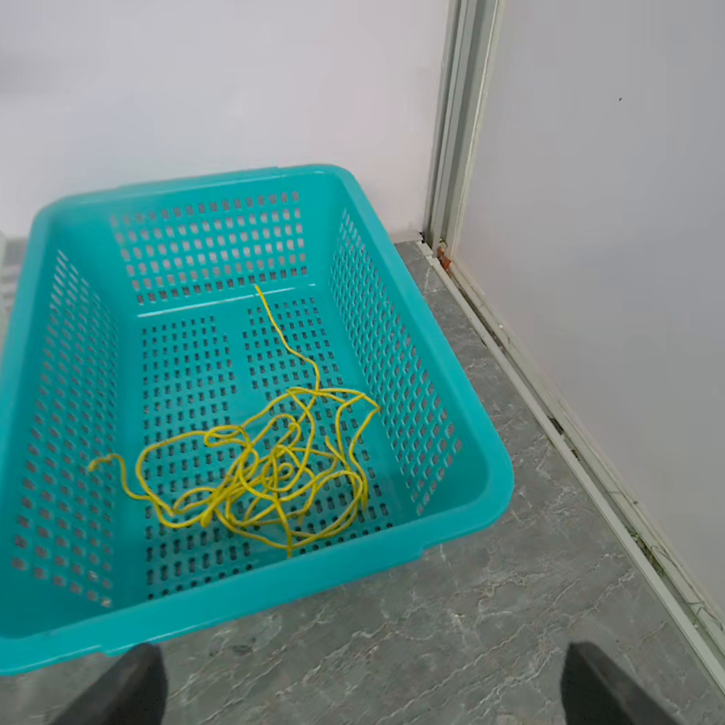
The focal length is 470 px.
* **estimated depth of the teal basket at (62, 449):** 28.4 cm
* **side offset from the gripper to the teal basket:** left by 17.9 cm
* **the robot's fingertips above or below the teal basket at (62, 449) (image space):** below
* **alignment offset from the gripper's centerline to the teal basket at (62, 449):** left by 17.9 cm and down by 6.4 cm
